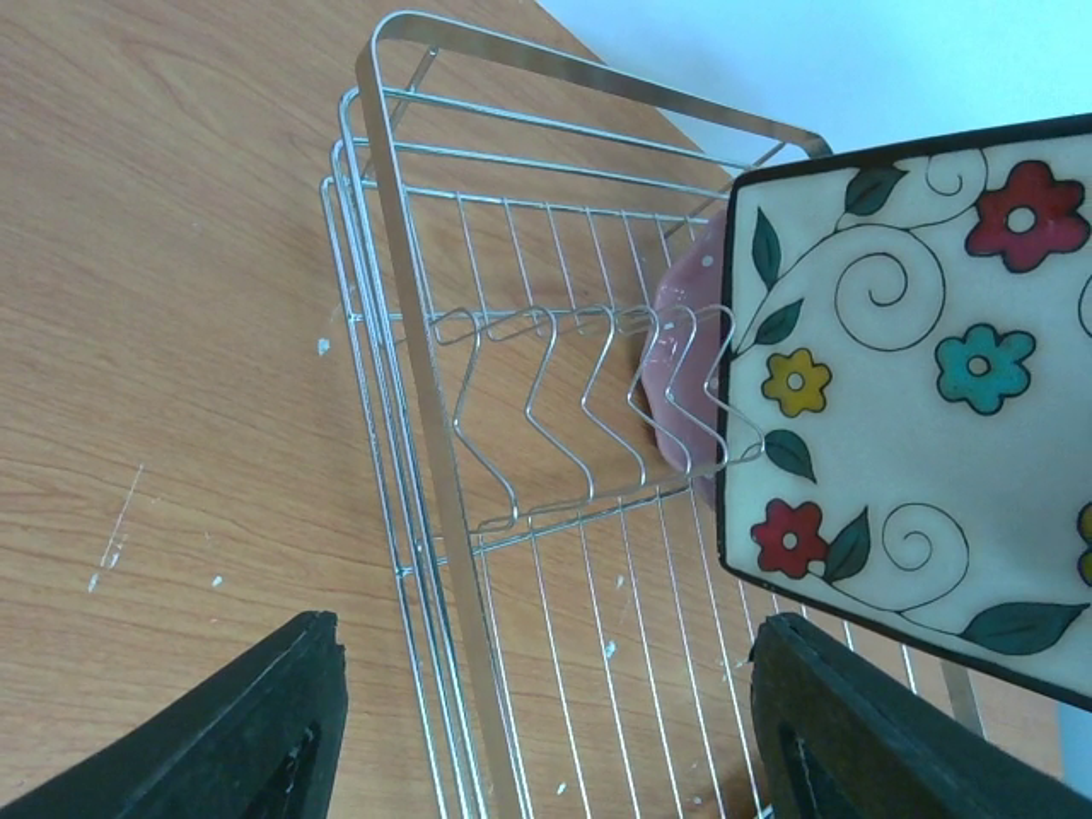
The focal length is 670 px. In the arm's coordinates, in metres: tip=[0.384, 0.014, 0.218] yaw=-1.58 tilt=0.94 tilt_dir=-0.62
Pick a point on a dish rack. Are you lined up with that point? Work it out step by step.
Dish rack: pixel (577, 638)
Spot straight below the gripper: (212, 626)
Offset right in the picture ≈ 0.182 m
Offset up in the picture ≈ -0.007 m
Picture right, in the arm's axes = (cos(yaw), sin(yaw)) = (cos(-1.58), sin(-1.58)) = (-0.009, -1.000)
Picture up, in the arm's axes = (-sin(yaw), cos(yaw)) = (1.000, -0.009)
Move = offset right · picture right + offset up · picture up = 0.182 · (-0.009, -1.000) + (-0.007) · (1.000, -0.009) = (-0.009, -0.182) m
Target = tip + move = (0.384, 0.014) + (-0.009, -0.182) = (0.375, -0.168) m
Length of the move = √((-0.009)² + (-0.182)²) = 0.182 m
Lined up (within 0.02 m)? 0.182 ≥ 0.02, so no
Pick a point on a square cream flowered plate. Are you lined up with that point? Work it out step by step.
Square cream flowered plate: pixel (908, 282)
Spot straight below the gripper: (212, 626)
Offset right in the picture ≈ 0.214 m
Offset up in the picture ≈ 0.139 m
Picture right, in the arm's axes = (cos(yaw), sin(yaw)) = (cos(-1.58), sin(-1.58)) = (-0.009, -1.000)
Picture up, in the arm's axes = (-sin(yaw), cos(yaw)) = (1.000, -0.009)
Move = offset right · picture right + offset up · picture up = 0.214 · (-0.009, -1.000) + 0.139 · (1.000, -0.009) = (0.137, -0.215) m
Target = tip + move = (0.384, 0.014) + (0.137, -0.215) = (0.521, -0.201) m
Length of the move = √(0.137² + (-0.215)²) = 0.255 m
Lined up (within 0.02 m)? 0.255 ≥ 0.02, so no
